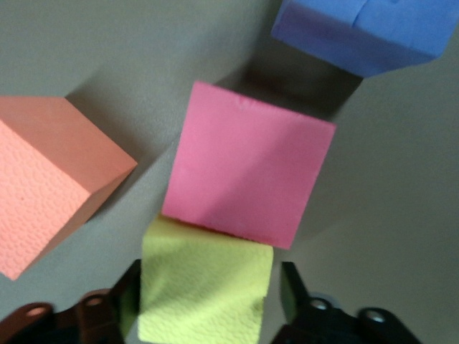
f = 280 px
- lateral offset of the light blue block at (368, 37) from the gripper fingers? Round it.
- 6 cm right.
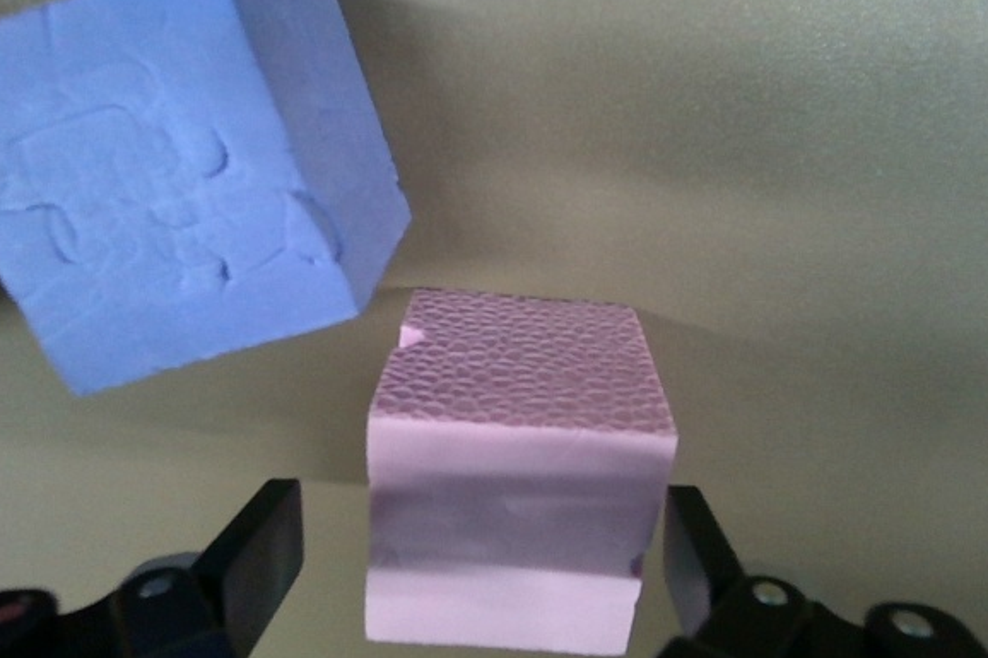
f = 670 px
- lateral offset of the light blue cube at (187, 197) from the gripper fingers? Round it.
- 5 cm left.
